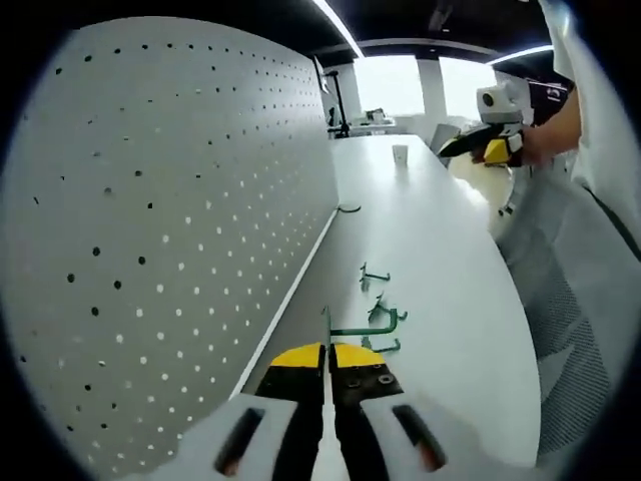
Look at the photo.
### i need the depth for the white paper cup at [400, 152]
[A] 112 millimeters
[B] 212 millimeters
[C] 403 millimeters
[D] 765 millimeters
[D]

